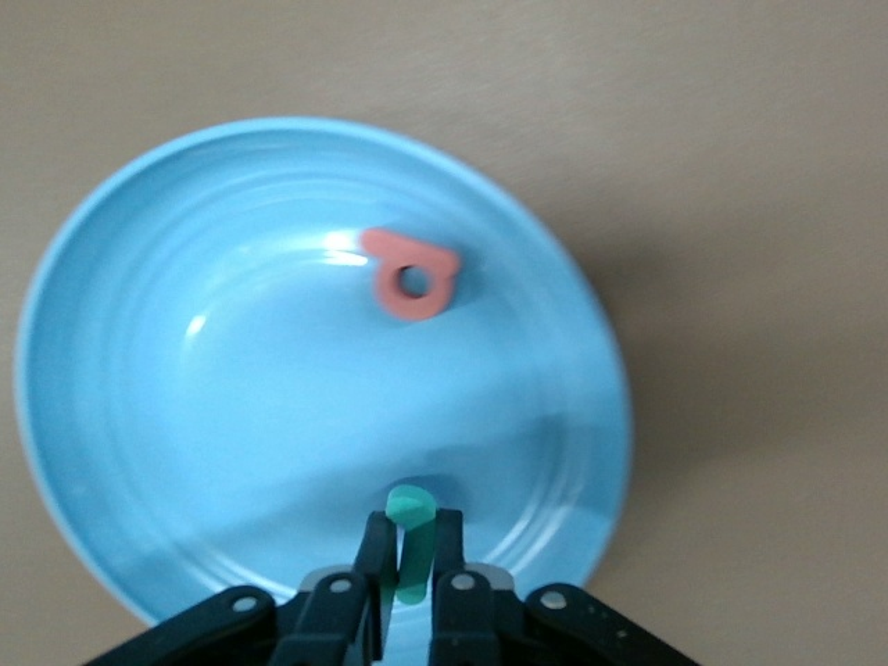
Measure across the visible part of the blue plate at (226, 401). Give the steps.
Physical span ≈ 19.0 cm
Edges: (17, 385), (612, 338)
Apparent span = √((612 − 17)² + (385 − 338)²) = 597 px
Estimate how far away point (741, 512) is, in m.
0.19
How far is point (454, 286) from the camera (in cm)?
17.3
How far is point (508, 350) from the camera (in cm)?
17.4
